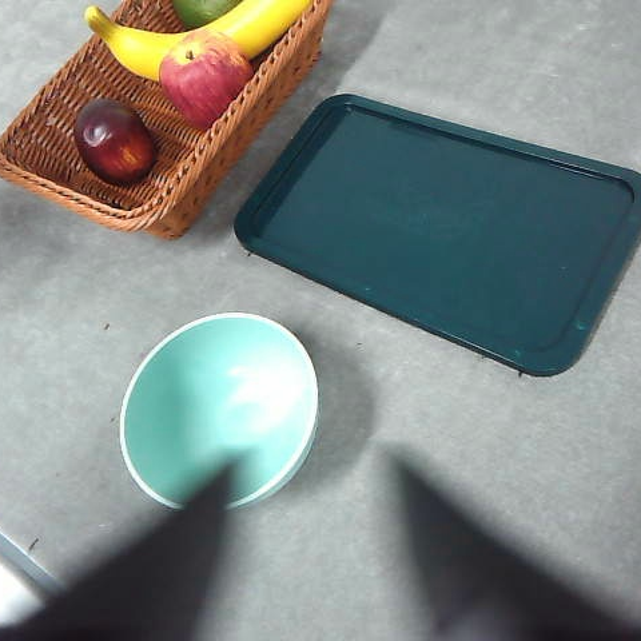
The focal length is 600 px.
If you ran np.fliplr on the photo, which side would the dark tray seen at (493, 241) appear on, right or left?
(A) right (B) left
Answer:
(B)
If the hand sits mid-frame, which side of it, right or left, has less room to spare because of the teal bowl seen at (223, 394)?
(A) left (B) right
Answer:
(A)
